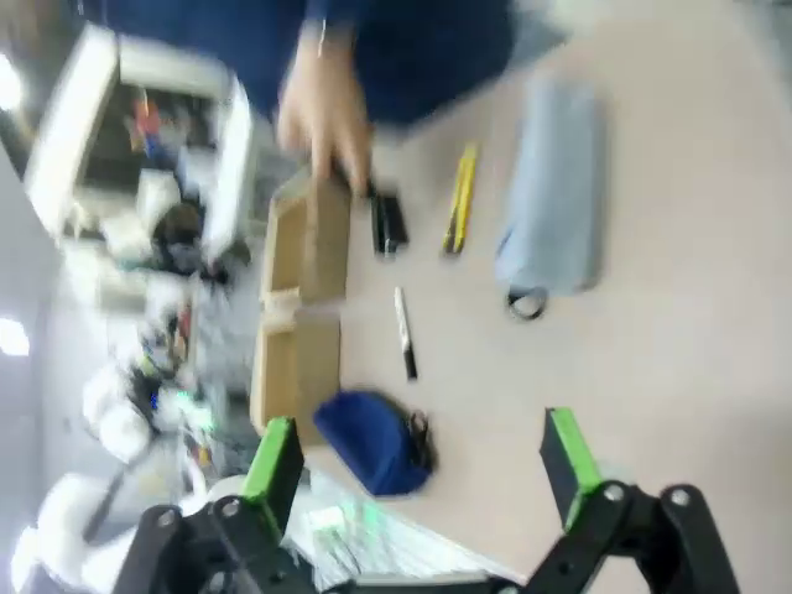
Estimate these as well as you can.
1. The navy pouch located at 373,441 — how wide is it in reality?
11.8 cm
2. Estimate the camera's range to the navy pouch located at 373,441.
59.3 cm
